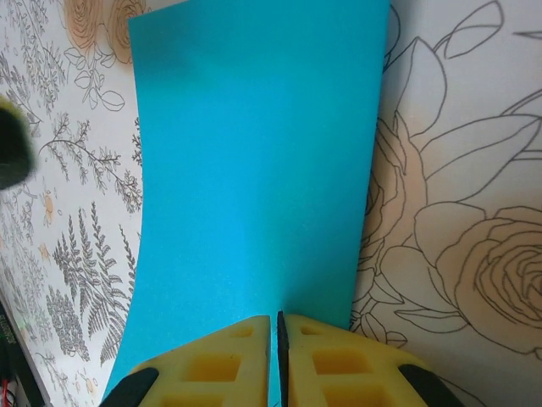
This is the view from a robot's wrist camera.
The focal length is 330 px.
From the viewpoint of this photo, the sheet at column 254, row 153 is 8.9 cm away.
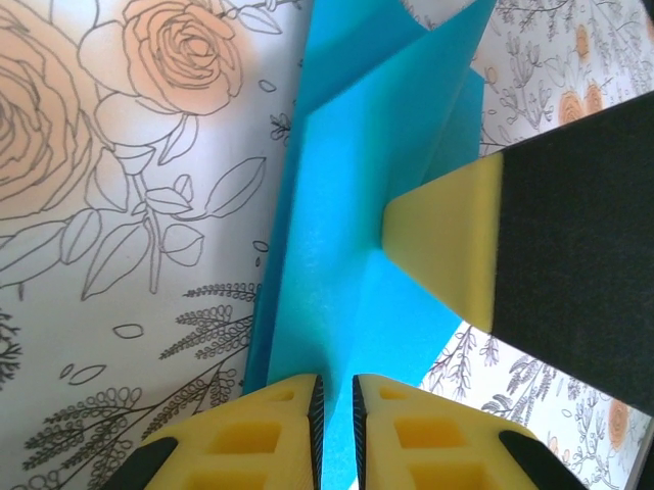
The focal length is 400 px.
From the viewpoint of this photo, the spot at pixel column 126, row 63 is 8.0 cm away.
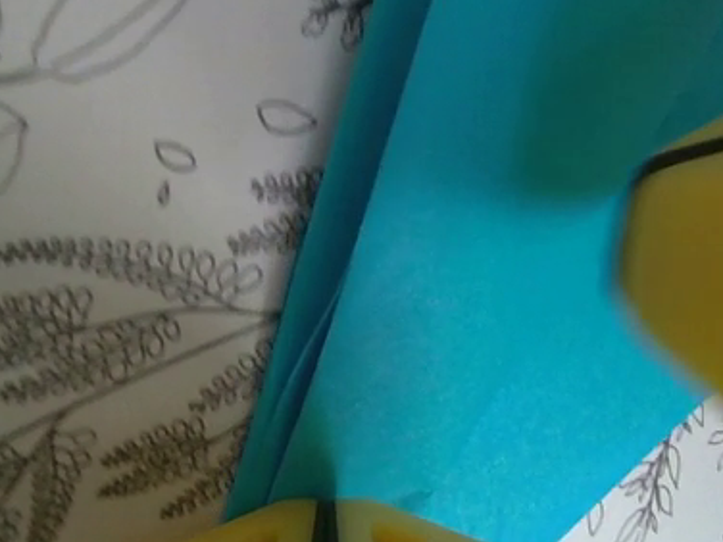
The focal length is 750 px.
From the viewpoint of this photo, the paper at column 554, row 181 is 10.1 cm away.
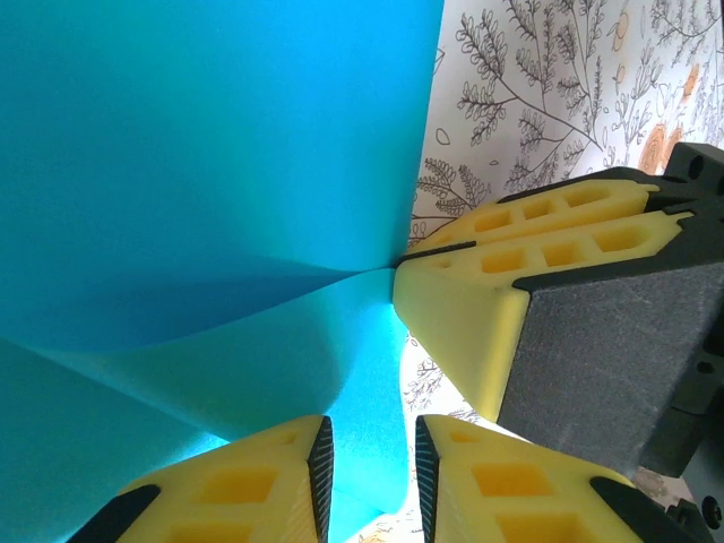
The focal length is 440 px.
From the viewpoint of this photo, the spot at pixel column 28, row 233 is 6.3 cm away.
